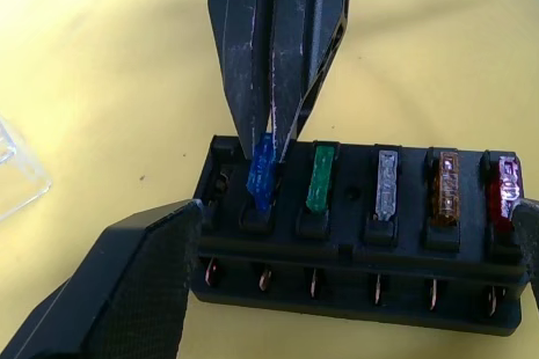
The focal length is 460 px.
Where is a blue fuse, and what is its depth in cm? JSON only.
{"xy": [259, 174], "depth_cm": 11.8}
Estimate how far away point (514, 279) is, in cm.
11.0
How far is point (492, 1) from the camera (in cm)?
21.1
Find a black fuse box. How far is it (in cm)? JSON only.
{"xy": [359, 263], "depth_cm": 11.7}
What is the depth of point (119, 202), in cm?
16.5
